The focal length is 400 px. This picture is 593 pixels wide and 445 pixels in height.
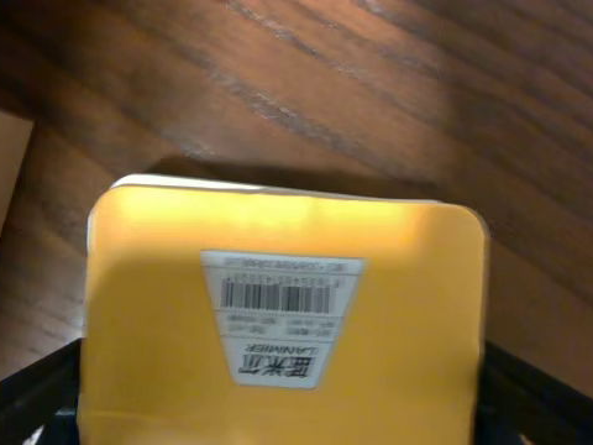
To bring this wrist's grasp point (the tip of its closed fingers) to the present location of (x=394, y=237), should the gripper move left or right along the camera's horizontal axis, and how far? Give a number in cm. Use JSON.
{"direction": "right", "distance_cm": 2.4}

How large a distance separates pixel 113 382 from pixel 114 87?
6.6cm

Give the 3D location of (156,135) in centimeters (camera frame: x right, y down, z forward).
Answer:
(-3.3, -2.1, 9.4)

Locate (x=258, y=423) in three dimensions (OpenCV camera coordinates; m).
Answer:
(-0.007, 0.039, 0.078)

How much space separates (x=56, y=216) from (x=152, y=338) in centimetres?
4.3

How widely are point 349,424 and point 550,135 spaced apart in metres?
0.08

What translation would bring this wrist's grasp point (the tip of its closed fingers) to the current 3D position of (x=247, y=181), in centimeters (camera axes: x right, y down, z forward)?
(-0.6, -4.4, 0.1)

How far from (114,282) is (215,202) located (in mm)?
25

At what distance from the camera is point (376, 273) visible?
79mm

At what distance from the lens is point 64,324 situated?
3.81 inches

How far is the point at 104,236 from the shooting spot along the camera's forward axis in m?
0.08

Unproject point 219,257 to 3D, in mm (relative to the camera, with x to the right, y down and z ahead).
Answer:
(-15, 7, 77)

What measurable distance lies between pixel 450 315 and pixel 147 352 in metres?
0.06

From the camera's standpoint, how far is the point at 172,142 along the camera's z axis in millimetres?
94

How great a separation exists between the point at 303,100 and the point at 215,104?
2.1 cm

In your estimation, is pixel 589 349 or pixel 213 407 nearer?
pixel 213 407

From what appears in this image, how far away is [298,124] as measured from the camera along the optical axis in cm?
9.5

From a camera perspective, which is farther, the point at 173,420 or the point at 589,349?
the point at 589,349

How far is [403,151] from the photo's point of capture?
96mm

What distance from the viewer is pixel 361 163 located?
0.316 feet

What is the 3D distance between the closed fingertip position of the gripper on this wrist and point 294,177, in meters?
0.04

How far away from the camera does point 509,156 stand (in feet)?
0.32

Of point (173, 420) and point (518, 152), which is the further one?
point (518, 152)

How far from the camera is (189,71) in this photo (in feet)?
0.30
